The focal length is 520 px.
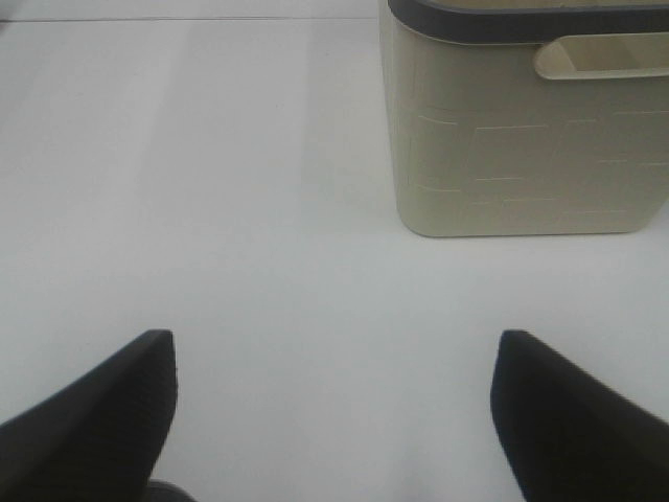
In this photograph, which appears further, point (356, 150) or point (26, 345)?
point (356, 150)

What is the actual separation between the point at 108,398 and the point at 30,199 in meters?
0.417

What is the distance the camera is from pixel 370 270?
0.397 m

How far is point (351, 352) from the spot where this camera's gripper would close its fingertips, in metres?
0.238

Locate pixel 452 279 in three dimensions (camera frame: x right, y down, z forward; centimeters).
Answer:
(8.8, 3.5, 39.0)

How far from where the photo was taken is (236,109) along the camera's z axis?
1.708 ft

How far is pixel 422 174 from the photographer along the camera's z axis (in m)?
0.350

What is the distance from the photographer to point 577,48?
26.6 centimetres

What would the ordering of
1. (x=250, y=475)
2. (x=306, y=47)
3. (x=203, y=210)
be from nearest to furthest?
(x=250, y=475) < (x=203, y=210) < (x=306, y=47)

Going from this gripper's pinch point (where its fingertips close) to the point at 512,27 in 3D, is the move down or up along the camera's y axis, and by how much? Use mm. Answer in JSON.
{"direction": "up", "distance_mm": 129}

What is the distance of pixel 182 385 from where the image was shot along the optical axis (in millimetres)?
338

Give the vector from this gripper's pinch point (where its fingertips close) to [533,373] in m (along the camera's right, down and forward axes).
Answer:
(0.038, -0.004, -0.020)

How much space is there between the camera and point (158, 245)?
16.13 inches

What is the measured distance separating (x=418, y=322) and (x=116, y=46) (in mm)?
462

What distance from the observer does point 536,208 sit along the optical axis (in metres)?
0.377

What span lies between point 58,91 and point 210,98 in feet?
0.507

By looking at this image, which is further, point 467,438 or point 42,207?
point 42,207

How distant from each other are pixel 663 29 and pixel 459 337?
212 mm

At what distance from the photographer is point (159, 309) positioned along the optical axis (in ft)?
1.225

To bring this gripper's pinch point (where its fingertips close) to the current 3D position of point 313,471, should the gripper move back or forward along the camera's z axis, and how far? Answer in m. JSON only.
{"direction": "forward", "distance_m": 0.184}

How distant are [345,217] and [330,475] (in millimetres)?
200

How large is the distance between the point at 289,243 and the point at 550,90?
0.711ft

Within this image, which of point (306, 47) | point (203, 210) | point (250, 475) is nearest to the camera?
point (250, 475)

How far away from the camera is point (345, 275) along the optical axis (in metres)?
0.394

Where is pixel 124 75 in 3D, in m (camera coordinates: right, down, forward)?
(-0.220, -0.165, 0.554)

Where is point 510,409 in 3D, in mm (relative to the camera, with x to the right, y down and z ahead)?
(37, 37, 111)
